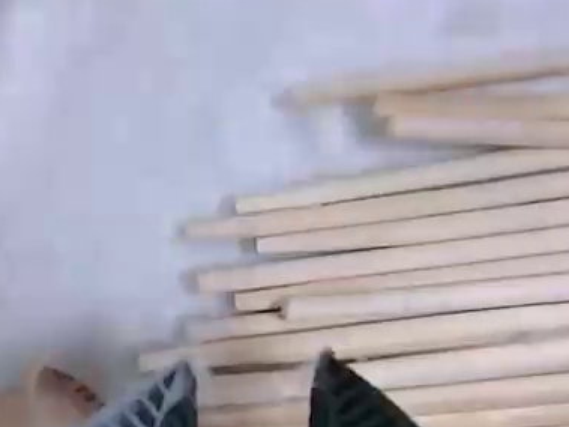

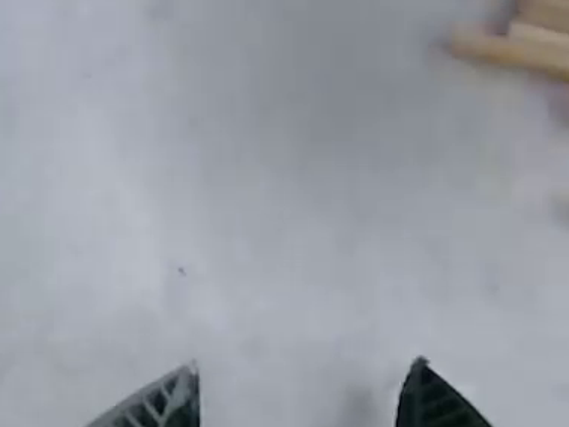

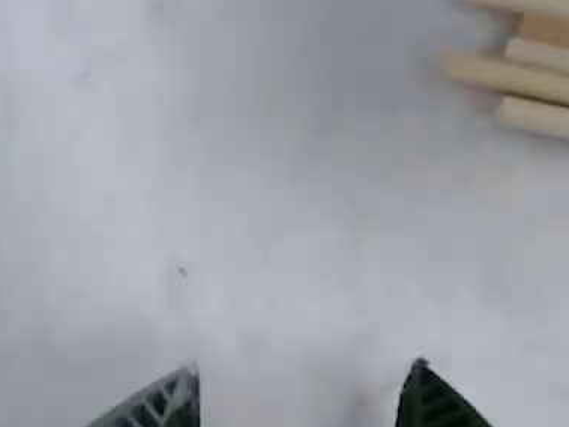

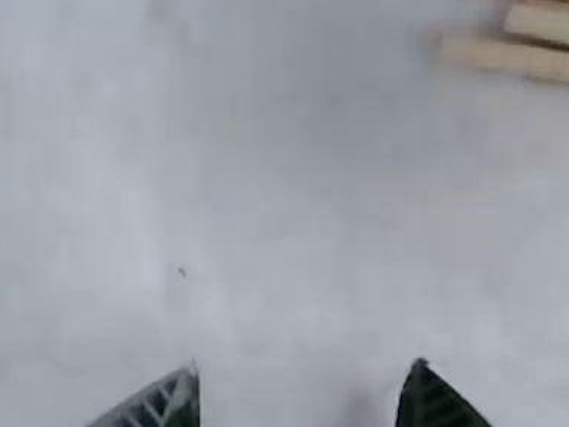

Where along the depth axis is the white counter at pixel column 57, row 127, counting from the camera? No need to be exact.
17cm
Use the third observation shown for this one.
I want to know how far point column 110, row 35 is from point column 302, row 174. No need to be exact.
6cm
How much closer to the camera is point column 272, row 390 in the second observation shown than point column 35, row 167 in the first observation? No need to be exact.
2cm
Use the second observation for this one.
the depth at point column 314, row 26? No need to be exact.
16cm
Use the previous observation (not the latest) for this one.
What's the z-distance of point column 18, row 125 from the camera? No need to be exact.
17cm
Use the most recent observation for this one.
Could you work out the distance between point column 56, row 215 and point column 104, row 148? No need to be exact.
2cm
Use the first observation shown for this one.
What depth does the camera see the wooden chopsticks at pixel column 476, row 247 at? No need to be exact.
15cm
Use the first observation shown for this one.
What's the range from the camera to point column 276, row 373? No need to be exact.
15cm
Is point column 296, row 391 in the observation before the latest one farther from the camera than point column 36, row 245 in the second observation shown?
No
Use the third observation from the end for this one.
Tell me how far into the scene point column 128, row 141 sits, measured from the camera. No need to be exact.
16cm
